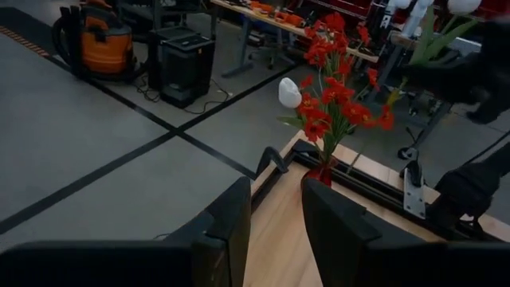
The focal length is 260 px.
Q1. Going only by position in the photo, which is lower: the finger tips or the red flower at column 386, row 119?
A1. the finger tips

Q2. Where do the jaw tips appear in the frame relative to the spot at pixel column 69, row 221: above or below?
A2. above

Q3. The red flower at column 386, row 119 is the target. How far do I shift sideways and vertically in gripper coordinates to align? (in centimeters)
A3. right by 18.2, down by 3.8

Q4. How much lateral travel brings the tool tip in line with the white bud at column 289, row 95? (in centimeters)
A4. right by 3.6

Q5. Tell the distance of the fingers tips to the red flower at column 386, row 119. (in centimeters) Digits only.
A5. 33.3

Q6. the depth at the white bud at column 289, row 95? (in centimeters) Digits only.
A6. 37.5

